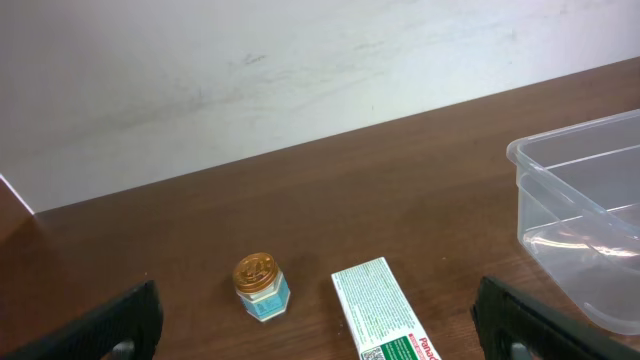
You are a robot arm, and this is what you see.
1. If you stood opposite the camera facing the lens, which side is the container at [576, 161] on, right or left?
left
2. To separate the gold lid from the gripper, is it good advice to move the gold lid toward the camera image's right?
no
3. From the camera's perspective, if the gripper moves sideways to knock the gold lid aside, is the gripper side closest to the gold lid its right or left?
left
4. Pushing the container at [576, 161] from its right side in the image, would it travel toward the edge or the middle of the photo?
the middle
